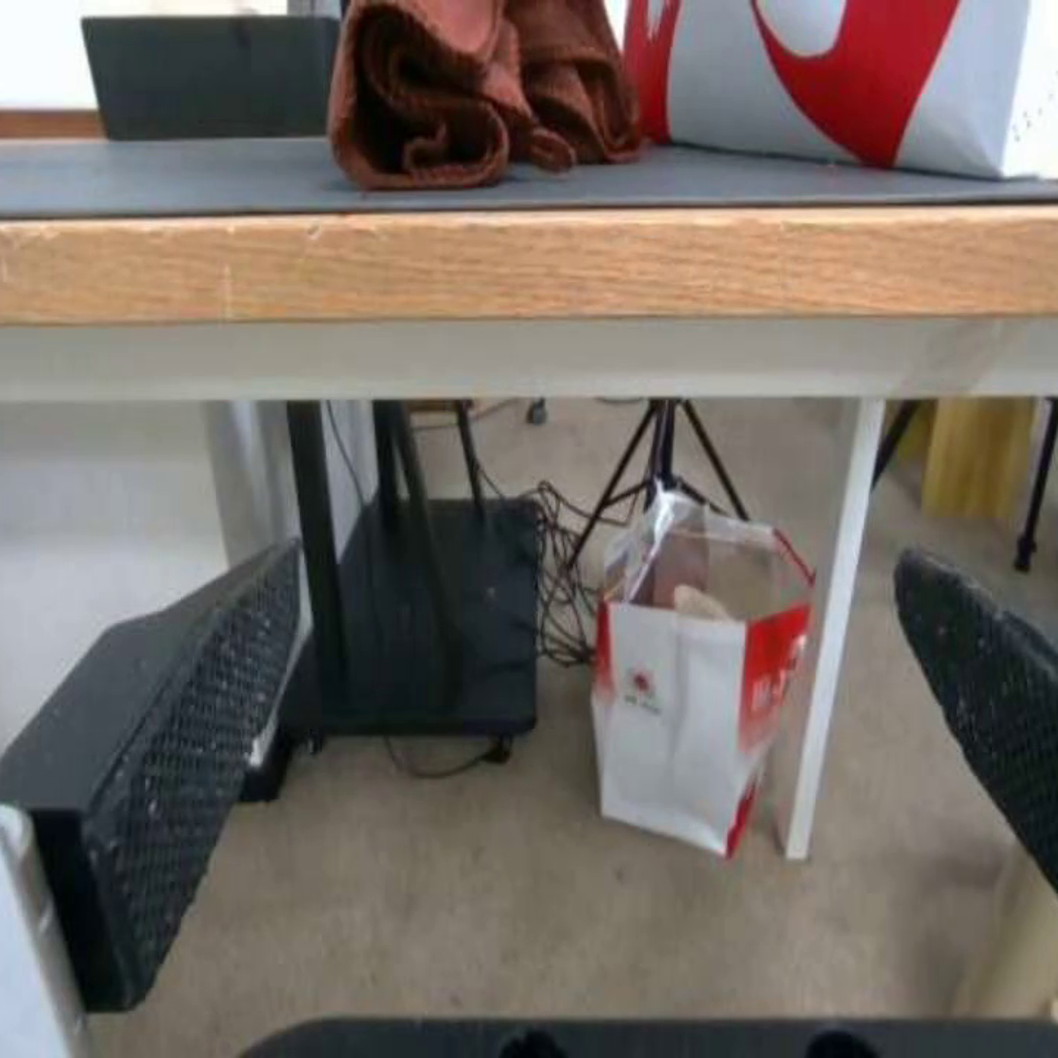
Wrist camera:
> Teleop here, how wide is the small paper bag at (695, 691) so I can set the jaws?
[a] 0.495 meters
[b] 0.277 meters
[b] 0.277 meters
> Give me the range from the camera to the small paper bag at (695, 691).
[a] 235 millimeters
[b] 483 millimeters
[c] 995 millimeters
[c] 995 millimeters
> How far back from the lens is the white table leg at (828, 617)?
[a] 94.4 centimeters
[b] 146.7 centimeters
[a] 94.4 centimeters
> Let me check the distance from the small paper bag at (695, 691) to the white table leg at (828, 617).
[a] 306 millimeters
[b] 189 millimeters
[b] 189 millimeters
